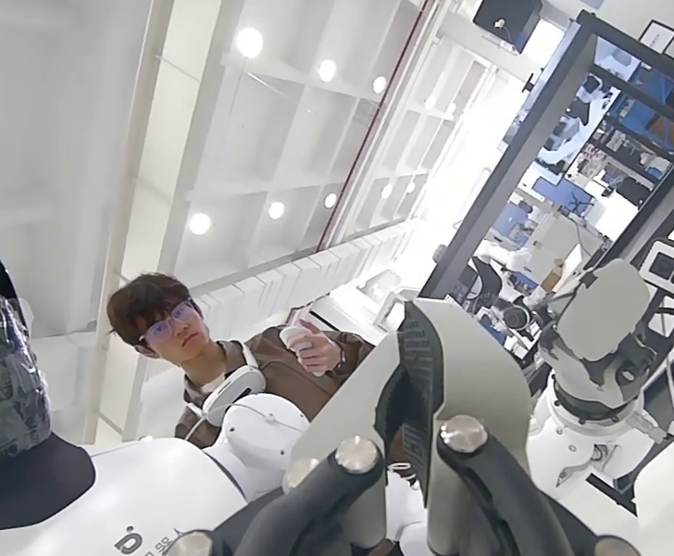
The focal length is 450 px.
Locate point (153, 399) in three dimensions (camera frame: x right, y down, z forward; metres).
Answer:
(-1.599, 1.091, 4.202)

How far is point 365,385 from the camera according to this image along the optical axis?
104 millimetres

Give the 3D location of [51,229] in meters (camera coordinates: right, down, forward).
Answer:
(-1.961, -0.319, 3.449)

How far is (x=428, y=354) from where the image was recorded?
101mm

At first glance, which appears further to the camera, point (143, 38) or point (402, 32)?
point (402, 32)

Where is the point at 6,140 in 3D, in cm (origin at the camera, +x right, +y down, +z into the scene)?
(-193.4, -79.7, 294.4)

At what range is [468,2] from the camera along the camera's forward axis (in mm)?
4412

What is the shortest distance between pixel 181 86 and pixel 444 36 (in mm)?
2883

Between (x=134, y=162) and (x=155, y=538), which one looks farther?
(x=134, y=162)

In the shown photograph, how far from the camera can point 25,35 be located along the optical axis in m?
2.73

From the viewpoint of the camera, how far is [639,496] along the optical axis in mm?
539

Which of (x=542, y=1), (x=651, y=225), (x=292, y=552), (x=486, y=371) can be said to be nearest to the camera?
(x=292, y=552)

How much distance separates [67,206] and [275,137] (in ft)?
5.62

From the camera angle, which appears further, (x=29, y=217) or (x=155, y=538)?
(x=29, y=217)

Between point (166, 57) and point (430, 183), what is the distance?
138.78 inches

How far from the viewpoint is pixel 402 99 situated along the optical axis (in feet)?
16.18

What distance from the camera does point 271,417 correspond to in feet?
1.98

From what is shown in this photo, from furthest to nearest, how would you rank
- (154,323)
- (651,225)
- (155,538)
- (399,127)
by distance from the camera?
(399,127) → (154,323) → (651,225) → (155,538)

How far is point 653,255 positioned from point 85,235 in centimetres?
395.7

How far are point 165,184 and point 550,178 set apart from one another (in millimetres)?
3103

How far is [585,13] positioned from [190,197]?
3.37 m

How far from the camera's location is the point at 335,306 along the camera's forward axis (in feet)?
18.29

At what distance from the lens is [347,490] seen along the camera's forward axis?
77 mm
